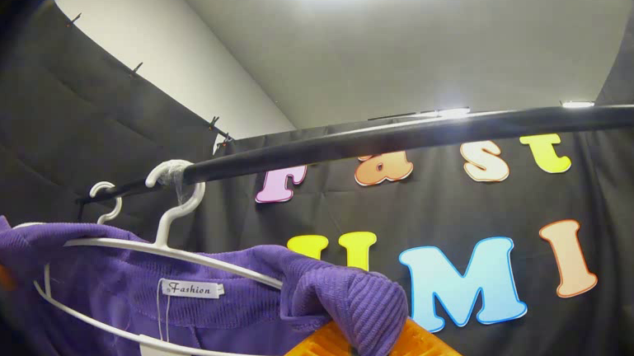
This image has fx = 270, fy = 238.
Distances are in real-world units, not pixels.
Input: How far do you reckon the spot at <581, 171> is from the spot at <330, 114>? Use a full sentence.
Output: The distance from the spot at <581, 171> to the spot at <330, 114> is 9 ft.
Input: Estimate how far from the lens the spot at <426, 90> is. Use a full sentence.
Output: The estimated depth of the spot at <426, 90> from the camera is 8 ft.
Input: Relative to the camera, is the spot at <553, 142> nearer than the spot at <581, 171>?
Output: nope
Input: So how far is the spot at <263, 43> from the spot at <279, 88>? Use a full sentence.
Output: The distance of the spot at <263, 43> from the spot at <279, 88> is about 2 ft.
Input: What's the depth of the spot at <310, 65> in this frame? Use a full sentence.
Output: The spot at <310, 65> appears at a camera distance of 8 ft.
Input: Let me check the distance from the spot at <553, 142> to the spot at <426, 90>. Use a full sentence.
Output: The segment joining the spot at <553, 142> and the spot at <426, 90> has a length of 6 ft.
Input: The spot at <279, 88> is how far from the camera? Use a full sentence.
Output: The camera is separated from the spot at <279, 88> by 9 ft.
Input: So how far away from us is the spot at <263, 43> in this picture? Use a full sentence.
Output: From the lens, the spot at <263, 43> is about 7 ft away.
